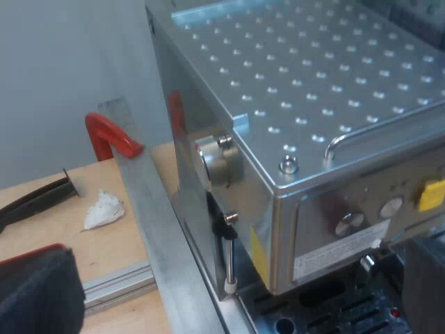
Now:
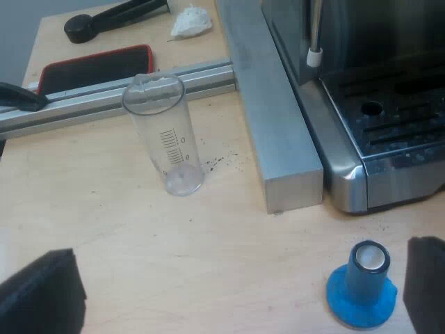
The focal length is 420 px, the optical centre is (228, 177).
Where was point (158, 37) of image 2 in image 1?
[71, 227]
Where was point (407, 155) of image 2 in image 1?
out of view
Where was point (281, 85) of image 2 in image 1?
[202, 302]
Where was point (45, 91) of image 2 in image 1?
out of view
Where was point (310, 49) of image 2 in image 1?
[226, 281]
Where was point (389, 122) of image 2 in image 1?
out of view
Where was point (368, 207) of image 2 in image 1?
out of view
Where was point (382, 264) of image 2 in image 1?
out of view
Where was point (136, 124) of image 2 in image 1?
out of view
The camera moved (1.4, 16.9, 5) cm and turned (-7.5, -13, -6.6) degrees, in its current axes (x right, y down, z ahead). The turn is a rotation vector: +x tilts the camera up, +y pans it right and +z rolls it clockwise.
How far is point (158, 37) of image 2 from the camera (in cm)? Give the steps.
Match in image 1: (71, 227)
Lens distortion: small
Without the rotation = (71, 227) rotated by (7.5, 13, 6.6) degrees = (172, 158)
Parallax in y = 158 − 37 = 121 px
Pixels from centre = 158 − 177 = -19 px
Depth = (focal length × move down − pixels from centre × move ahead) ÷ parallax = (420 × 16.9 − (-19) × 5) ÷ 121 = (7098 − (-95)) ÷ 121 = 7193 ÷ 121 = 59.4 cm
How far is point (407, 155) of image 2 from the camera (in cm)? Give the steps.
Match in image 1: out of view, so can't triangulate
Depth by eye ≈ 34.1 cm
